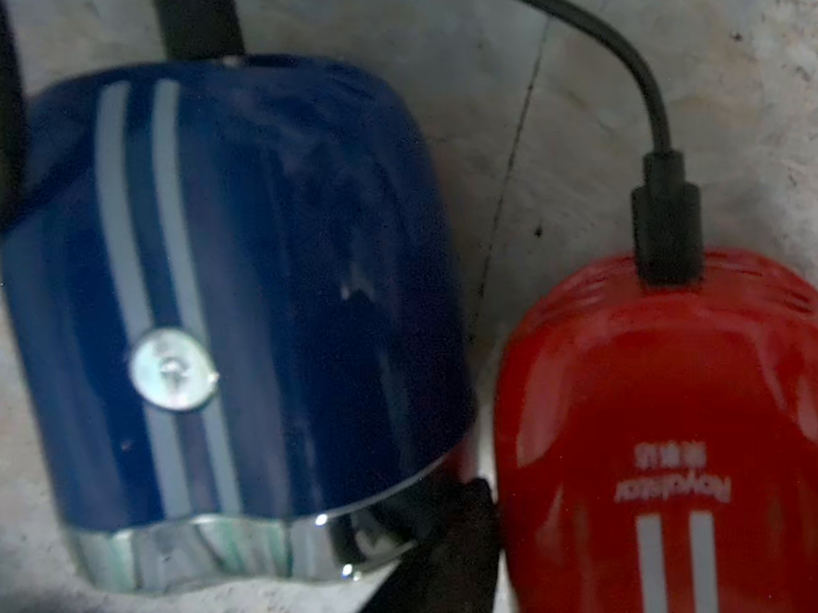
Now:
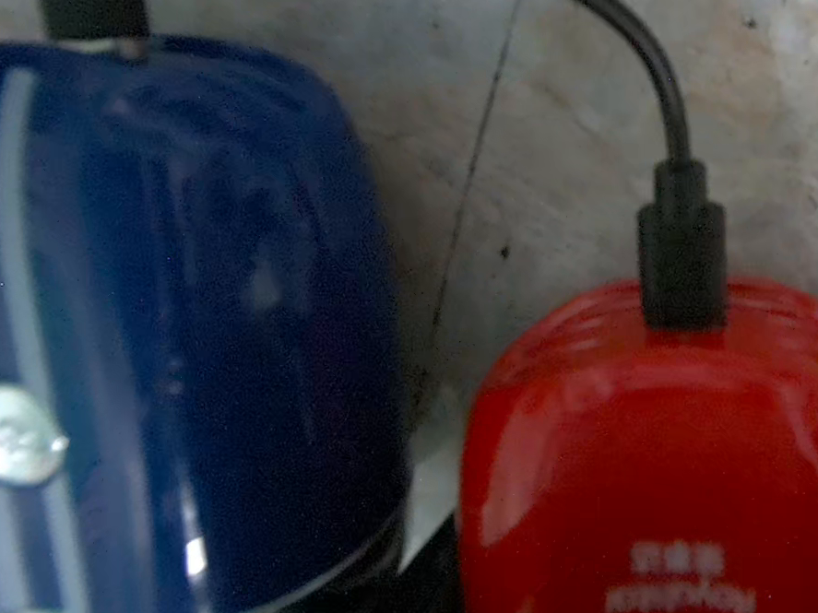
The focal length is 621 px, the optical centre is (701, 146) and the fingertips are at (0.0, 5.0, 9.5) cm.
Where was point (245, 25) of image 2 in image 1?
[320, 50]
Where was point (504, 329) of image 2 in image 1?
[536, 294]
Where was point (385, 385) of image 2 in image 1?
[451, 335]
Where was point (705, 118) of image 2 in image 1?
[702, 115]
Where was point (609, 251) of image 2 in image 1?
[625, 228]
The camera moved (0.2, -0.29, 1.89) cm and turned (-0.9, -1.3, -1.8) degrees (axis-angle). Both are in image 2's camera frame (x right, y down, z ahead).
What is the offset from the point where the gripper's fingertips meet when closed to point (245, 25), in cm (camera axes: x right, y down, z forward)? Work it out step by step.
In image 1: (320, 50)
Lens distortion: small
With the camera's turn undone = (320, 50) rotated by (0.9, 1.3, 1.8) degrees = (341, 30)
Parallax in x = 341 - 245 = 96 px
Pixels from centre = 341 - 701 = -360 px
Depth = (focal length · move right - pixels from centre · move ahead) / parallax = (621 · 0.2 - (-360) · 1.89) / 96 = (124.2 - (-680.4)) / 96 = 804.6 / 96 = 8.4 cm
Right of the camera = (x - centre x) · depth / focal length = (245 - 701) · 8.4 / 621 = -6.2 cm
Down from the camera = (y - centre y) · depth / focal length = (25 - 146) · 8.4 / 621 = -1.6 cm
From the fingertips = (right, down, depth) - fingertips = (-6.2, -1.6, 8.4) - (0.0, 5.0, 9.5) = (-6.2, -6.6, -1.1) cm
Would the fingertips close on that exact spot? no
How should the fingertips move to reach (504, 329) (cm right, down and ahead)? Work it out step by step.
In image 1: (536, 294)
Lens distortion: small
With the camera's turn undone = (536, 294) rotated by (0.9, 1.3, 1.8) degrees = (547, 278)
Parallax in y = 278 - 329 = -51 px
Pixels from centre = 278 - 146 = 132 px
Depth = (focal length · move down - pixels from centre · move ahead) / parallax = (621 · (-0.29) - 132 · 1.89) / (-51) = (-180.09 - 249.48) / (-51) = -429.57 / (-51) = 8.4 cm
Right of the camera ≈ -2.7 cm
Down from the camera ≈ 2.3 cm
From the fingertips = (right, down, depth) - fingertips = (-2.7, 2.3, 8.4) - (0.0, 5.0, 9.5) = (-2.7, -2.7, -1.1) cm
Would the fingertips close on that exact spot? no
